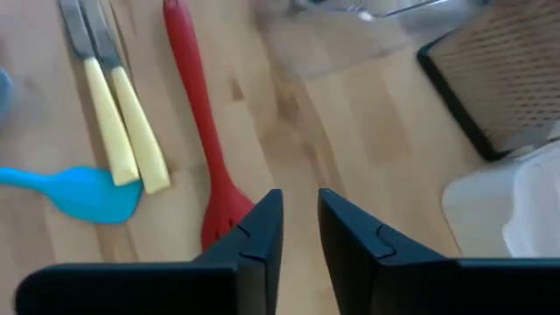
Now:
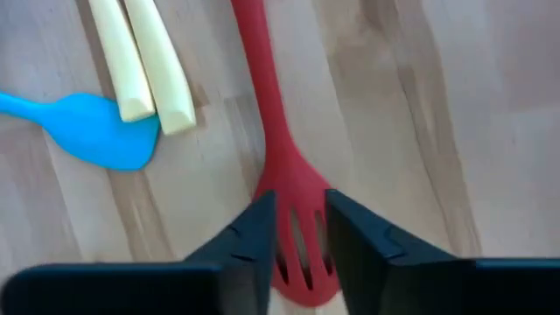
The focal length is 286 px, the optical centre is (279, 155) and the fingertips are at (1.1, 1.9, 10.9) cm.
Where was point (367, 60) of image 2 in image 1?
[284, 141]
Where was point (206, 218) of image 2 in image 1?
[173, 256]
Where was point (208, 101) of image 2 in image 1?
[177, 169]
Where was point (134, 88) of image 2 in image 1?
[124, 161]
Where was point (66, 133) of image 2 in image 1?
[67, 195]
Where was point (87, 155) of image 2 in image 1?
[81, 213]
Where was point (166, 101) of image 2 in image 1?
[149, 169]
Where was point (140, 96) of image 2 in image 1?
[129, 167]
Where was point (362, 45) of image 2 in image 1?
[280, 131]
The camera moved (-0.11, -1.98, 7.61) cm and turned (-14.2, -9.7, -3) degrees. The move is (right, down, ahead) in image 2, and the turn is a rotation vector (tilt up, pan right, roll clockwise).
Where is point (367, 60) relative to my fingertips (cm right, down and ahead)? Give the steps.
Match in image 1: (284, 141)
Lens distortion: small
Without the rotation = (284, 141) rotated by (14.2, 9.7, 3) degrees = (337, 68)
Shift in x = 337 - 367 = -30 px
Pixels from centre = 337 - 279 = 58 px
Depth = (focal length × move right - pixels from centre × move ahead) / shift = (286 × (-0.11) - 58 × 7.61) / (-30) = (-31.46 - 441.38) / (-30) = -472.84 / (-30) = 15.8 cm
Right of the camera = (x - centre x) × depth / focal length = (367 - 279) × 15.8 / 286 = 4.9 cm
Down from the camera = (y - centre y) × depth / focal length = (60 - 155) × 15.8 / 286 = -5.2 cm
Offset = (right, down, depth) - fingertips = (4.9, -5.2, 15.8) - (1.1, 1.9, 10.9) = (3.8, -7.1, 4.9) cm
Would closing now pinch that exact spot? no
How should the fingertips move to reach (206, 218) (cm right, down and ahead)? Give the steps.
Match in image 1: (173, 256)
Lens distortion: small
Without the rotation = (173, 256) rotated by (14.2, 9.7, 3) degrees = (226, 175)
Shift in y = 175 - 218 = -43 px
Pixels from centre = 175 - 155 = 20 px
Depth = (focal length × move down - pixels from centre × move ahead) / shift = (286 × (-1.98) - 20 × 7.61) / (-43) = (-566.28 - 152.2) / (-43) = -718.48 / (-43) = 16.7 cm
Right of the camera = (x - centre x) × depth / focal length = (206 - 279) × 16.7 / 286 = -4.3 cm
Down from the camera = (y - centre y) × depth / focal length = (218 - 155) × 16.7 / 286 = 3.7 cm
Offset = (right, down, depth) - fingertips = (-4.3, 3.7, 16.7) - (1.1, 1.9, 10.9) = (-5.4, 1.8, 5.8) cm
Would closing now pinch that exact spot? no
